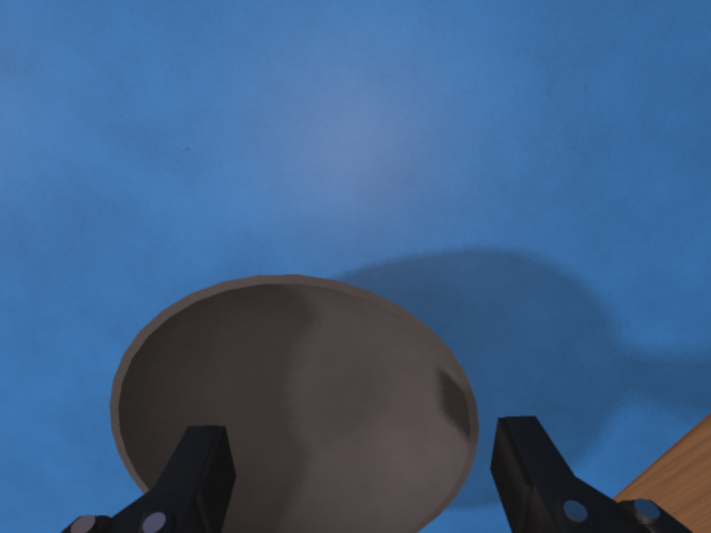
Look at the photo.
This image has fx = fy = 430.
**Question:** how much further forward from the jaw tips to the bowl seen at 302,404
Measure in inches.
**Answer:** 1.9 inches

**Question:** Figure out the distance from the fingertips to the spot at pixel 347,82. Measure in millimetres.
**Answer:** 111 millimetres

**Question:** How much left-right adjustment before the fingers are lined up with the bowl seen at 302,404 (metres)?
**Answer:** Left by 0.024 metres

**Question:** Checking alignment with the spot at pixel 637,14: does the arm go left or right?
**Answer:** Right

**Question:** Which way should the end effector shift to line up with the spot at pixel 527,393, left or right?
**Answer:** Right

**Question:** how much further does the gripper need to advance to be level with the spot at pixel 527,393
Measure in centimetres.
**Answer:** 5.0 centimetres

